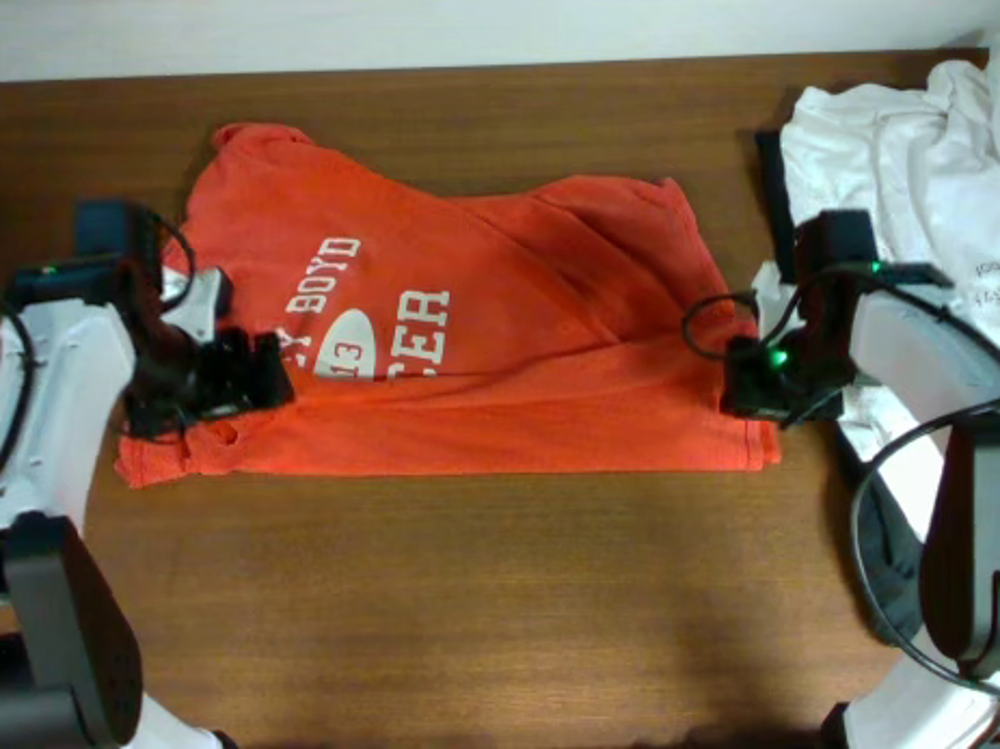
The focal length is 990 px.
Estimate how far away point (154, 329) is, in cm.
64.6
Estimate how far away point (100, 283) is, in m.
0.595
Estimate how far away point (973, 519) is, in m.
0.477
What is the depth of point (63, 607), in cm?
44.2
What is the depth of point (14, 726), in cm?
45.5
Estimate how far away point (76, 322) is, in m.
0.569
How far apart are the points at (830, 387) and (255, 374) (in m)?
0.457
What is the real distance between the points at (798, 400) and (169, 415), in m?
0.507
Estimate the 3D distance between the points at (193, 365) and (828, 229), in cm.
49.3
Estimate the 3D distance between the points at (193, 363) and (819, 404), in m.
0.516
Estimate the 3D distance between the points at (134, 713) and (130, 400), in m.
0.336
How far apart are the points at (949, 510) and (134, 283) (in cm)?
48.8
